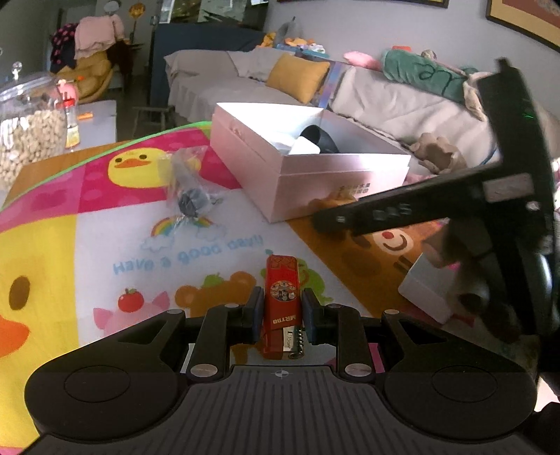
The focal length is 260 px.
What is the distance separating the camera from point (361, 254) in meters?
0.24

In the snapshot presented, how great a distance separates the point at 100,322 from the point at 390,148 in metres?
0.37

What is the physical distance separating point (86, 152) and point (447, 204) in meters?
0.45

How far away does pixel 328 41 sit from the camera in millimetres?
1424

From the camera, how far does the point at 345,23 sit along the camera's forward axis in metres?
1.27

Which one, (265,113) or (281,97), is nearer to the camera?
(265,113)

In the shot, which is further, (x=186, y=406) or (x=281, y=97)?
(x=281, y=97)

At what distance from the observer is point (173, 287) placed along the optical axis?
169 mm

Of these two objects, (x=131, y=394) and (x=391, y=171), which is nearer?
(x=131, y=394)

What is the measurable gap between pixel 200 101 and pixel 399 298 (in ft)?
4.23

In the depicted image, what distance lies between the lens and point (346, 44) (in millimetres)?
1320

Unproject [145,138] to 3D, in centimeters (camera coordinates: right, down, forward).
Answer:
(-21.7, -14.7, 35.9)

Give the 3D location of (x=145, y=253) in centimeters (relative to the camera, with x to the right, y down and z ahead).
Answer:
(-10.6, 1.7, 18.6)

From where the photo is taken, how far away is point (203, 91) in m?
1.20

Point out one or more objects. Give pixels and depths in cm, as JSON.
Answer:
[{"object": "pink box", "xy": [315, 182], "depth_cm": 24.3}, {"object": "red pocket knife", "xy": [281, 301], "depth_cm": 13.2}]

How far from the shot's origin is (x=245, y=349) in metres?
0.14

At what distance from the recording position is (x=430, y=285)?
18.4 centimetres
